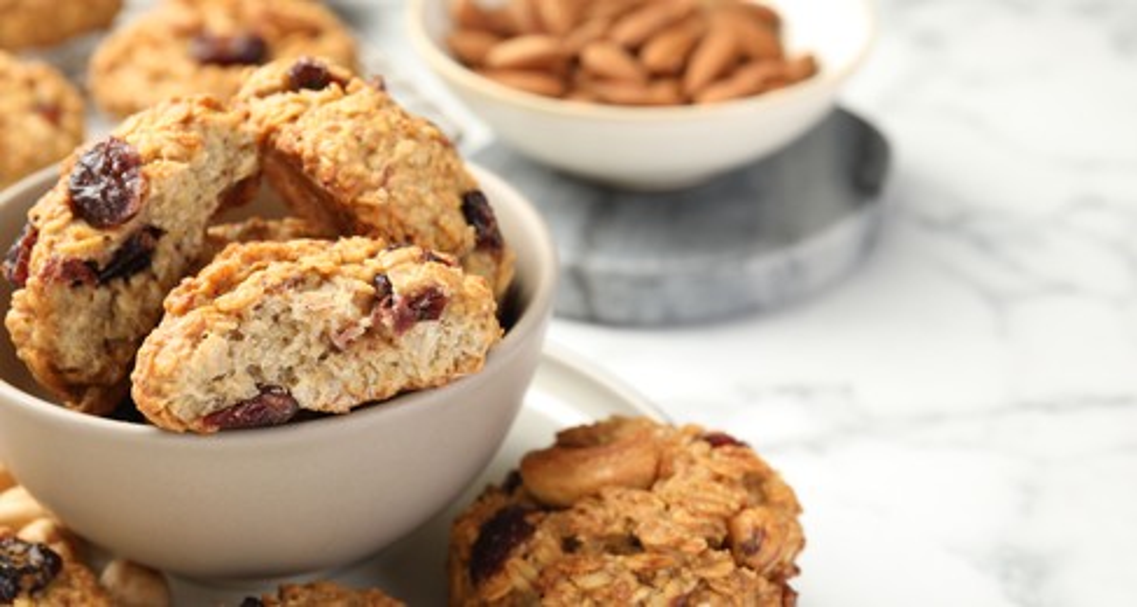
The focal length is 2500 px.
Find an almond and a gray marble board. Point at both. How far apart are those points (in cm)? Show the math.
Almond: pixel (528, 80), depth ~ 59.6 cm
Gray marble board: pixel (710, 232), depth ~ 58.5 cm
Difference across the image ~ 5.6 cm
Depth difference = 59.6 - 58.5 = 1.1 cm
Total distance = sqrt(difference across the image**2 + depth difference**2) = sqrt(5.6**2 + 1.1**2) = 5.7 cm
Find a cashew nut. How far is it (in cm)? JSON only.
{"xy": [591, 461], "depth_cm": 45.4}
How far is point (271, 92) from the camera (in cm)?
44.7
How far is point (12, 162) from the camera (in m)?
0.570
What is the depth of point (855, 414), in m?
0.548
